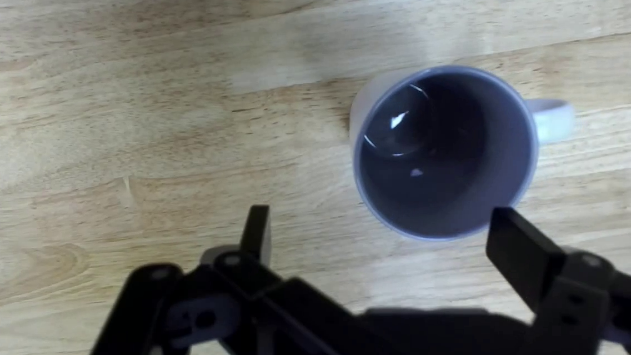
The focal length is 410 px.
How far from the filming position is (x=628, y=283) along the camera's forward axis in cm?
11.7

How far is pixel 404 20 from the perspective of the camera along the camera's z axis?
0.951 feet

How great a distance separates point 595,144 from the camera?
317 millimetres

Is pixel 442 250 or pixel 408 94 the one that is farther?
pixel 442 250

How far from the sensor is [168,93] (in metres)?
0.31

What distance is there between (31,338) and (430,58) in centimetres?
43.0

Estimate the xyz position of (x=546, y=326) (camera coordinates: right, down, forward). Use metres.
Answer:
(0.046, 0.030, 0.084)

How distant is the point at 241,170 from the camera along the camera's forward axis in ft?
1.07

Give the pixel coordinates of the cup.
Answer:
(447, 153)

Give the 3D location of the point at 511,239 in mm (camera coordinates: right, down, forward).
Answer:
(69, 22, 145)

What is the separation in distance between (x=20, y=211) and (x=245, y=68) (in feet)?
0.75

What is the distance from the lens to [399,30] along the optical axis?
11.51 inches

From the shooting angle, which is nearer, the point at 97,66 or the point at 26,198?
the point at 97,66

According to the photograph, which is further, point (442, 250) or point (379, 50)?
point (442, 250)

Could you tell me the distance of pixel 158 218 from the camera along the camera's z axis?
338 millimetres

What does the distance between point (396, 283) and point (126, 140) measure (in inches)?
9.98

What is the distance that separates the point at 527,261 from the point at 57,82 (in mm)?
331

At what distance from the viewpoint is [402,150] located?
306 millimetres
